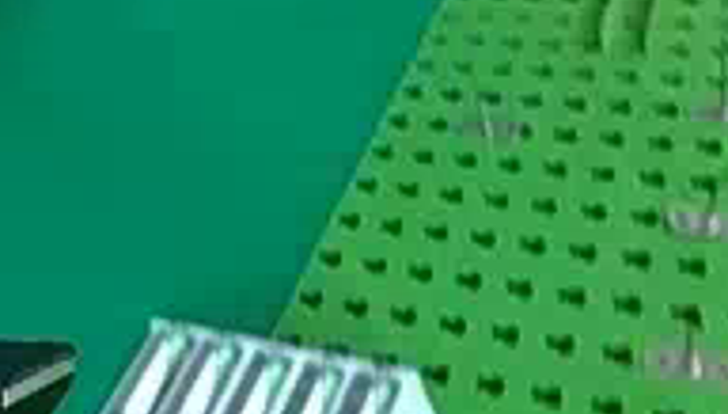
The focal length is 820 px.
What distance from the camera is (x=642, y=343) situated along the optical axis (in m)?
0.69

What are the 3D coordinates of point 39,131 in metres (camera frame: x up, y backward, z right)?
(0.050, -0.541, -0.206)

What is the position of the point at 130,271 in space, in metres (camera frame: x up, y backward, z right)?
(-0.046, -0.628, -0.170)

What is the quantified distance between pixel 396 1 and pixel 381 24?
4.8 centimetres

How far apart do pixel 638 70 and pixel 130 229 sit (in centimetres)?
58.1

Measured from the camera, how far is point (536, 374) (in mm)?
699

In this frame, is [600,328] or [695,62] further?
[695,62]

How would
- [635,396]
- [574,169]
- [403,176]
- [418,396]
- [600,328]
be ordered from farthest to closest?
1. [403,176]
2. [574,169]
3. [600,328]
4. [635,396]
5. [418,396]

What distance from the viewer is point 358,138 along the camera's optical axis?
3.012ft

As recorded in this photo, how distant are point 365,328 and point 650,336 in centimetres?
25.7

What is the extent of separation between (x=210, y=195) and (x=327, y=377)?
0.688 ft

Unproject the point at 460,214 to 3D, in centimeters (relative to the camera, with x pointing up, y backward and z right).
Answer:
(-0.7, -83.5, 10.0)

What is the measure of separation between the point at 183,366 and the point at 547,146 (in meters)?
0.45

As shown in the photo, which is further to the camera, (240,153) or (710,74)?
(710,74)

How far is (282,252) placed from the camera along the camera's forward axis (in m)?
0.81

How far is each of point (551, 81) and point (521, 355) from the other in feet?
1.16

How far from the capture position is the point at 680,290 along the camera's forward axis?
27.90 inches

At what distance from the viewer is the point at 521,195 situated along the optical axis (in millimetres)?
830

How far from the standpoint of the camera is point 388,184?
2.931ft

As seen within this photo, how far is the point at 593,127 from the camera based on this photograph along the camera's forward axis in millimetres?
862

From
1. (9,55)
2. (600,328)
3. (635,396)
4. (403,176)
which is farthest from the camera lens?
(403,176)

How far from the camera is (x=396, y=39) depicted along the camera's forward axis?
0.98m

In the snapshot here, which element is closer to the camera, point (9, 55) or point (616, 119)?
point (9, 55)
